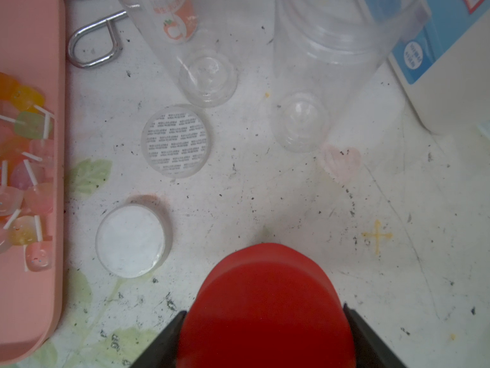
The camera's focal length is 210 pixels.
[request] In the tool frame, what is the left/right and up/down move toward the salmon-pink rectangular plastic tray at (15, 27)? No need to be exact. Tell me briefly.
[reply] 9 inches left and 5 inches up, then it's aligned.
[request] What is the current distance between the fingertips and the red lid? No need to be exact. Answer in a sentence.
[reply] That's about 1 inch.
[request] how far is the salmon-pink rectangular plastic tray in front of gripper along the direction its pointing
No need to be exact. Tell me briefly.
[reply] About 7 inches, forward only.
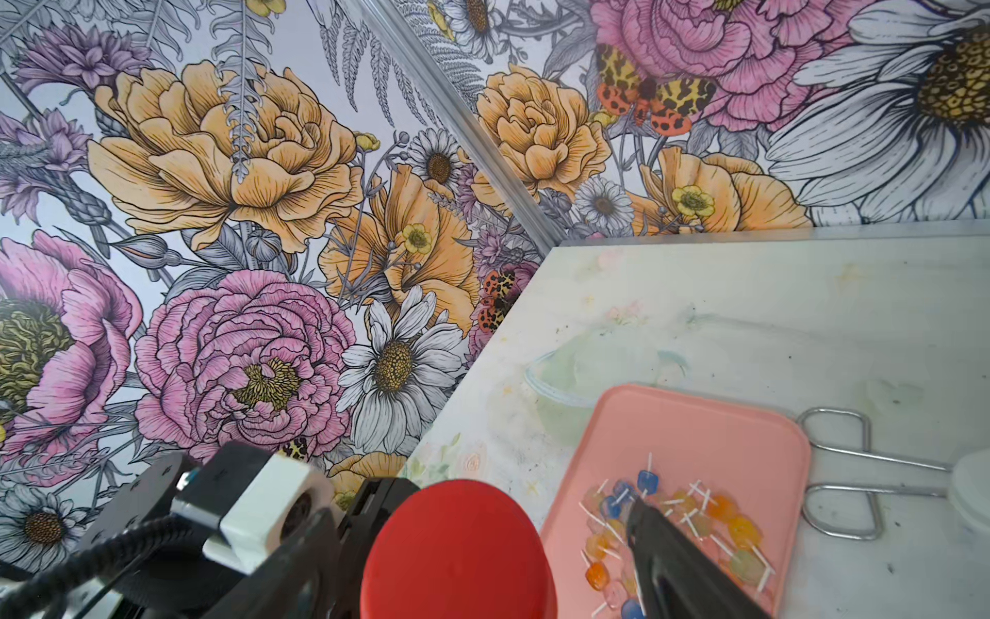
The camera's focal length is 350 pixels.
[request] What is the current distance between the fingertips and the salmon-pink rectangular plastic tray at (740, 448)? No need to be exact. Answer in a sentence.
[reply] That's about 14 inches.
